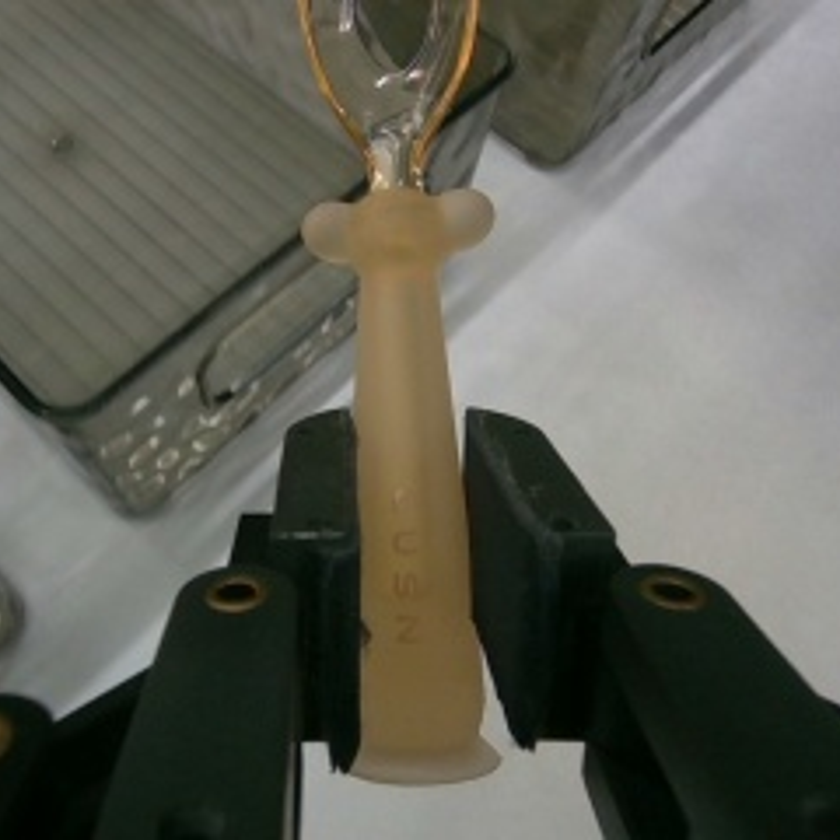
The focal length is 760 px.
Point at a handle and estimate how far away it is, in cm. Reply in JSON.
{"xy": [393, 236], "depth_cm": 8.7}
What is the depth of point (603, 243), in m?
0.273
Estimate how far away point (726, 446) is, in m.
0.243
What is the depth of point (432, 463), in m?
0.084
